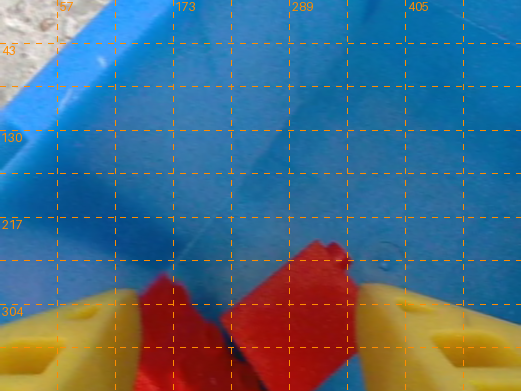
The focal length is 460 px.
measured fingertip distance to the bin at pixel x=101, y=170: 4.3 cm
